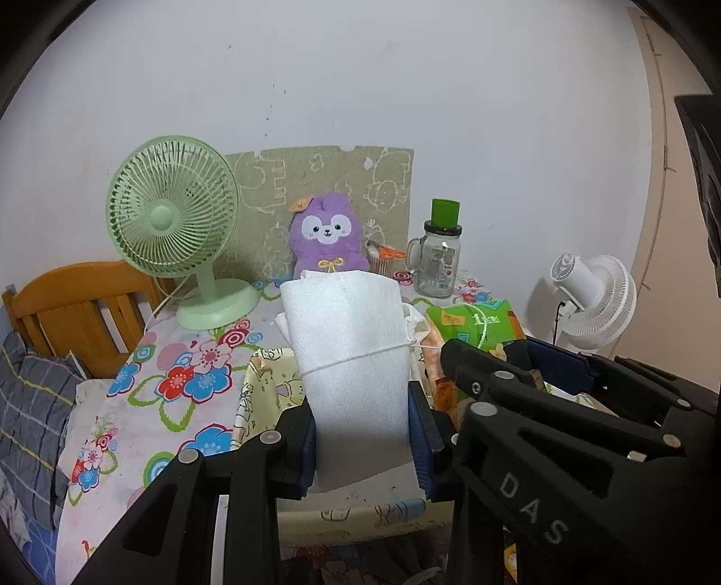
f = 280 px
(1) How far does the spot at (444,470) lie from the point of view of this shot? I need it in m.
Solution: 0.064 m.
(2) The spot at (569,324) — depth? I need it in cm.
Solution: 62.5 cm.
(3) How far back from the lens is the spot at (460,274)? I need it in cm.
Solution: 63.8 cm.
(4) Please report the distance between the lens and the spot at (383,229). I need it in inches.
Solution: 23.2 in.
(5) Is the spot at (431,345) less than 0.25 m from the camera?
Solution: Yes.
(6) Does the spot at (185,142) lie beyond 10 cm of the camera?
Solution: Yes.
